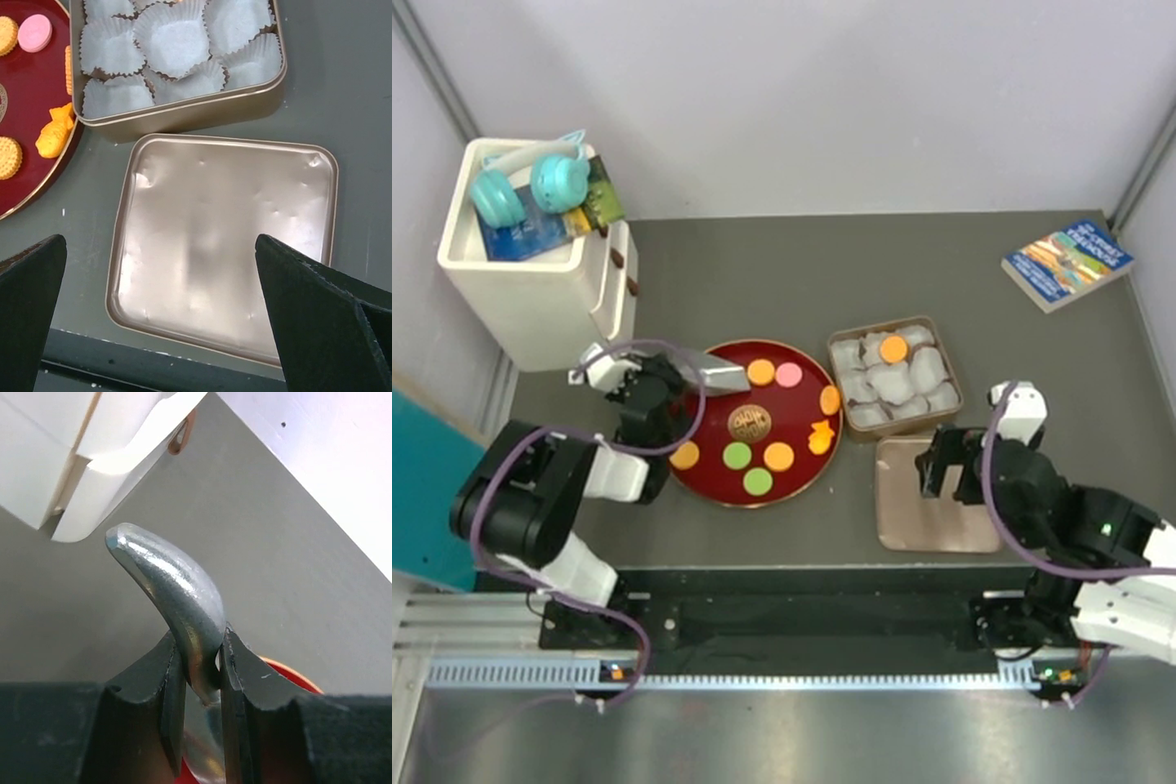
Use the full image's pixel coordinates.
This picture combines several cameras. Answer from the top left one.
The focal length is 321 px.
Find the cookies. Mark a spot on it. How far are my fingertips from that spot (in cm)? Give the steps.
Where the fingertips would meet: pixel (160, 242), depth ~ 14.9 cm
Cookies: pixel (2, 158), depth ~ 34.9 cm
Ahead = object depth - fingertip depth = 34.9 - 14.9 = 20.0 cm
Right of the fingertips ~ -17.9 cm
Down from the fingertips ~ -6.5 cm
Total distance = sqrt(ahead**2 + right**2 + down**2) = sqrt(20.0**2 + (-17.9)**2 + (-6.5)**2) = 27.6 cm
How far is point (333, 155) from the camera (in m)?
0.276
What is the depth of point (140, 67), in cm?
31.2
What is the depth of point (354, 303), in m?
0.074
